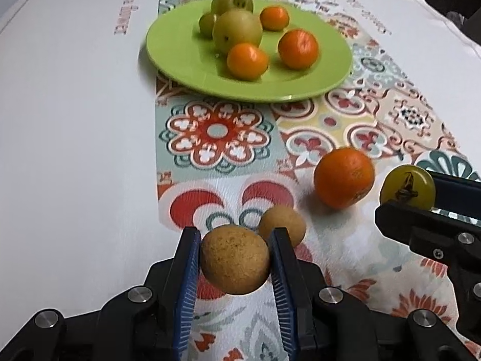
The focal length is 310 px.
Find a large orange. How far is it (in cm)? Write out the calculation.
Pixel: (344, 172)
Endpoints: (327, 153), (359, 200)
Apparent span = √((359 - 327)² + (200 - 153)²) = 57 px
Physical span ≈ 3.6 cm
Distance from the camera = focal length · physical span / apparent span = 310 · 3.6 / 57 = 19.6 cm
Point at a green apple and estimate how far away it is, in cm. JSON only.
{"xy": [233, 27], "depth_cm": 27.9}
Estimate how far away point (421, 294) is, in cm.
16.9
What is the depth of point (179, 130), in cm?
24.8
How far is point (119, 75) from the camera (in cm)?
29.1
